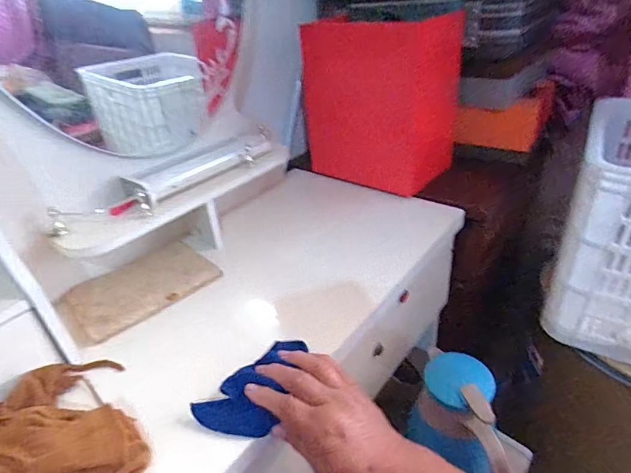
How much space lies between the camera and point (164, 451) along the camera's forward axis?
0.376 metres

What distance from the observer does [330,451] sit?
0.351 metres

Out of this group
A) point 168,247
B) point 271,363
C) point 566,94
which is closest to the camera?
point 271,363

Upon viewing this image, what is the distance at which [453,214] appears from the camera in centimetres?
67.8

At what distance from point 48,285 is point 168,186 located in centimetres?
20.6

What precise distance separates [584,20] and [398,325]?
0.709 meters

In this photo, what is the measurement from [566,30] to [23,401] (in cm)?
107.1

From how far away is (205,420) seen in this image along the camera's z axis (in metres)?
0.390

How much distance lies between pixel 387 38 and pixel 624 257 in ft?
1.571

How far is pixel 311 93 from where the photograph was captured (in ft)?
2.584

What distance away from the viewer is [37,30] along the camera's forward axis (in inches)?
87.24

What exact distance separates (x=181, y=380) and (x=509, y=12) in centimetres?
71.6

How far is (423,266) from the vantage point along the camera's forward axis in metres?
0.605

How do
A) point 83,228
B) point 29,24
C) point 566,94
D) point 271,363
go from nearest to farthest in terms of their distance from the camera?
point 271,363, point 83,228, point 566,94, point 29,24

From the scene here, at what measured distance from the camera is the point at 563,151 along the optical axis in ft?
2.997

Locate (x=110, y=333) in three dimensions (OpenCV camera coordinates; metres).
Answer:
(-0.250, 0.118, 0.498)

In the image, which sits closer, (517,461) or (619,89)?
(517,461)

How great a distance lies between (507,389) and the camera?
94.1cm

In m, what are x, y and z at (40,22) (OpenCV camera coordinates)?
(-1.478, -1.152, 2.198)

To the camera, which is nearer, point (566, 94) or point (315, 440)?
point (315, 440)

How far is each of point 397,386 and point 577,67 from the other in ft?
2.426

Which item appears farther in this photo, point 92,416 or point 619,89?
point 619,89

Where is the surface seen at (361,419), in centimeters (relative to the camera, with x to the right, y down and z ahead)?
(4.3, 17.0, 38.0)
